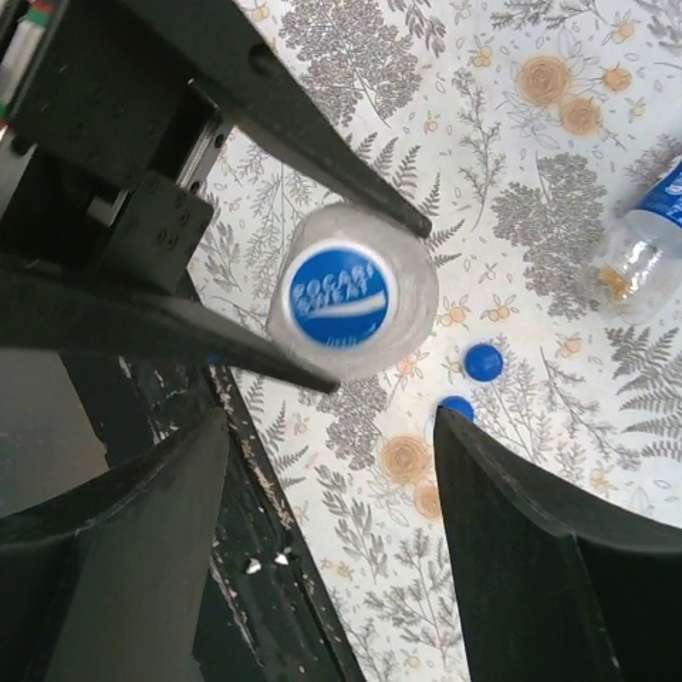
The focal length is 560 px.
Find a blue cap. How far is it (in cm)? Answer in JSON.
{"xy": [482, 358], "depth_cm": 44.7}
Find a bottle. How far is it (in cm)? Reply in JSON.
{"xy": [642, 256], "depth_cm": 39.2}
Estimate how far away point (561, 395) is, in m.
0.45
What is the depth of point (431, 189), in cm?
45.9
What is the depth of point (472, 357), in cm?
45.0
